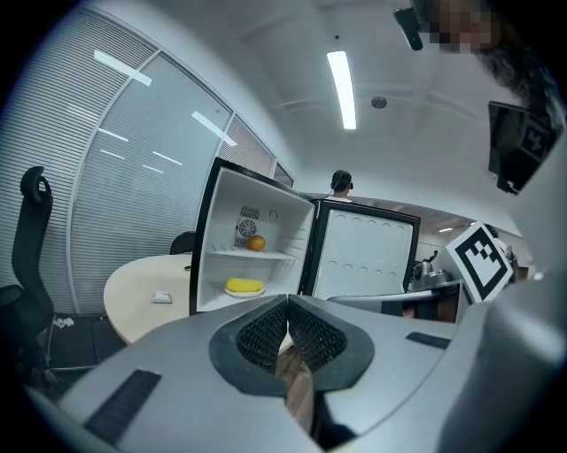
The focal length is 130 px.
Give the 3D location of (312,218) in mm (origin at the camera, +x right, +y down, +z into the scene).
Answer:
(109, -35, 524)

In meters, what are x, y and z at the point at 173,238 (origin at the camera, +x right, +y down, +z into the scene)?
(-0.961, 0.093, 0.958)

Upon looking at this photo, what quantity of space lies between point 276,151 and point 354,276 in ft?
7.173

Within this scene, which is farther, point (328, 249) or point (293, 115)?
point (293, 115)

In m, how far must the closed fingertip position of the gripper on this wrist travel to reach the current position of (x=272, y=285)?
0.535

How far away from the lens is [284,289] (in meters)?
0.563

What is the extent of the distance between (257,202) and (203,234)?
317mm

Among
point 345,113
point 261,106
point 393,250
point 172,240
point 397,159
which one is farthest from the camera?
point 397,159

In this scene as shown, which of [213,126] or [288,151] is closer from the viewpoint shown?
[213,126]

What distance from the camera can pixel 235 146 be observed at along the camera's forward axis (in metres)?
1.363

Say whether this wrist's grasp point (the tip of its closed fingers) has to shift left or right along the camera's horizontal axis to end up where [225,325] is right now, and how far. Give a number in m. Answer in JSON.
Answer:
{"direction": "left", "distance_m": 0.041}

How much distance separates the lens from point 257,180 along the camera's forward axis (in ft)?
1.235

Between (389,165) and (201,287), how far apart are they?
297.9 cm

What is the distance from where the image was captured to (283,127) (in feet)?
6.757

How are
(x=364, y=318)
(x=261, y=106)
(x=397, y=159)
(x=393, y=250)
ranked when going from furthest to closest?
(x=397, y=159), (x=261, y=106), (x=393, y=250), (x=364, y=318)

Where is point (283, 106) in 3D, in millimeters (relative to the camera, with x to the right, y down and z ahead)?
(-29, -2088, 1836)

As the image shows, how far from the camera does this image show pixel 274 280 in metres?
0.635

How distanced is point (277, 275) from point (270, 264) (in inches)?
2.71

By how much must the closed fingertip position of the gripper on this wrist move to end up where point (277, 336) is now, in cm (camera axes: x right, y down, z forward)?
(-1.3, 3.1, -2.3)

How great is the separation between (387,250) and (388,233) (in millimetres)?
65

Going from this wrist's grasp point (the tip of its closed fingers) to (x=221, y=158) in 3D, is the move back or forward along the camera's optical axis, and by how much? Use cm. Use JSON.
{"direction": "forward", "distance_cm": 20.2}

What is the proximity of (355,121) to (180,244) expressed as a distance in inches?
94.27

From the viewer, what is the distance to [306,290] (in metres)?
0.485

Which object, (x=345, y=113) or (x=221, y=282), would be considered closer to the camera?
(x=221, y=282)

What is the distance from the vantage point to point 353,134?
2.151 m

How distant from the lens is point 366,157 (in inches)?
84.10

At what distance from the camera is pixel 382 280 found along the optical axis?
407mm
